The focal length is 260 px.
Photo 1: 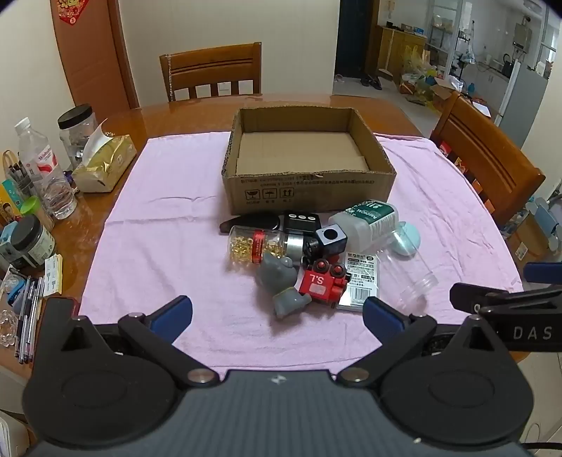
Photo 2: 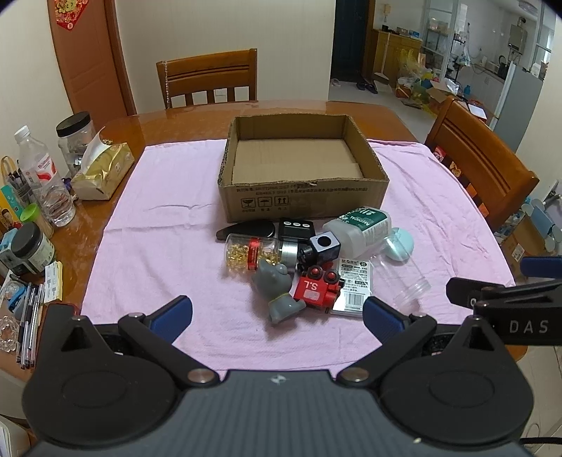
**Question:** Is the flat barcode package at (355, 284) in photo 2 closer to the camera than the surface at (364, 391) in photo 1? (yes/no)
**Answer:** No

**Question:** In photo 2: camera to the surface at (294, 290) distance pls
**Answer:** 33.5 cm

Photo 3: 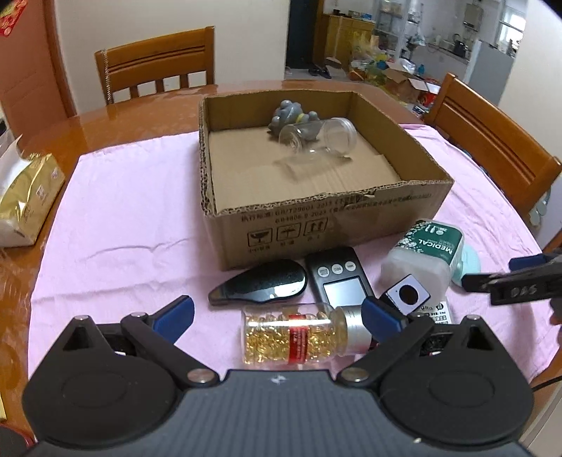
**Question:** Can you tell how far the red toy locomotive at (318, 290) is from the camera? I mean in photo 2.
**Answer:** 29.9 cm

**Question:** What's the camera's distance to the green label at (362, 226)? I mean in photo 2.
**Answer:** 33.0 cm

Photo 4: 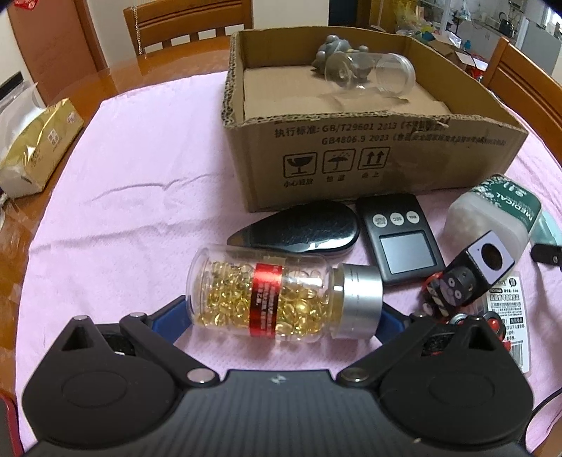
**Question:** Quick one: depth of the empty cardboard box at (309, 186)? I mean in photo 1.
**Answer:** 35.7 cm

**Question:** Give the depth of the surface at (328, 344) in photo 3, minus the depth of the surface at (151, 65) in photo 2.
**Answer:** -152.0 cm

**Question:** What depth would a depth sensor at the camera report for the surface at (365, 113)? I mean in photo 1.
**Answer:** 64.9 cm

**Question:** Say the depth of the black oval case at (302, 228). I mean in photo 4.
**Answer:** 16.6 cm

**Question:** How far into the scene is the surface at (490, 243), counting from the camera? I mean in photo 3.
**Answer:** 27.8 cm

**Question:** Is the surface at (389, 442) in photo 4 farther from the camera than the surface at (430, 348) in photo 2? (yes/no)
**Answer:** No

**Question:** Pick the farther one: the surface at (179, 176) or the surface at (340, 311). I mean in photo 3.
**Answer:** The surface at (179, 176)

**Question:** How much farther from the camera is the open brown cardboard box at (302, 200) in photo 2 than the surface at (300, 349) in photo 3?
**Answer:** 21.5 cm

